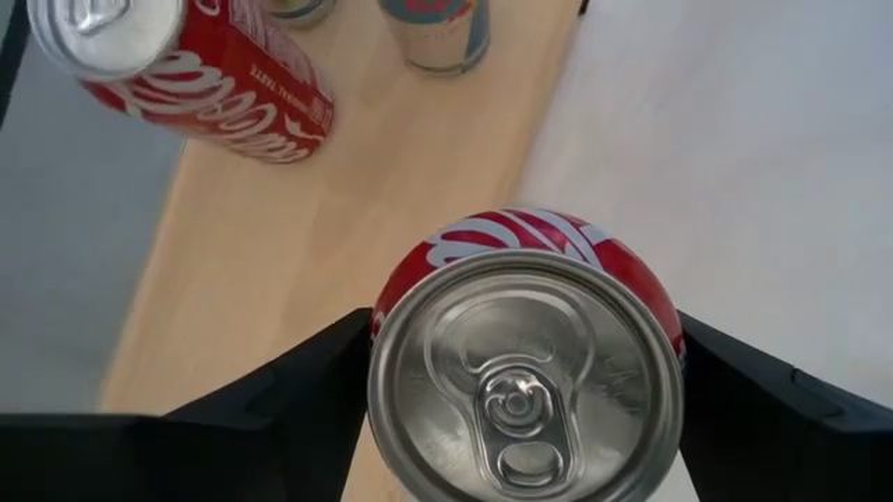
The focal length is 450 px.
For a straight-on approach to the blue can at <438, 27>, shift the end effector 1.6 cm left and 8.2 cm up.
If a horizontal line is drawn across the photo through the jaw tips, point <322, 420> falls below it.
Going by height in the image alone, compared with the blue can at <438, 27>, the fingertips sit lower.
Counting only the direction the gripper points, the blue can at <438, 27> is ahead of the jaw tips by 11.7 cm.
